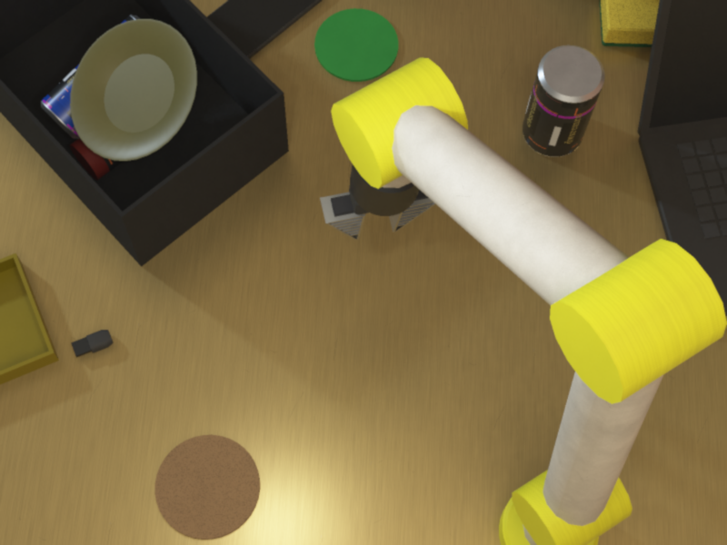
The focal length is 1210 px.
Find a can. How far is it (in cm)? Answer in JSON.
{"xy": [562, 100], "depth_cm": 118.3}
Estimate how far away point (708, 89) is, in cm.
125.7
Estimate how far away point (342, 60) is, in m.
1.329
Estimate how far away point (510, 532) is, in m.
1.104
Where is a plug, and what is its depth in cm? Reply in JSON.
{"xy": [93, 342], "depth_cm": 119.1}
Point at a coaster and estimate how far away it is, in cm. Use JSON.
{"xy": [207, 487], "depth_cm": 114.6}
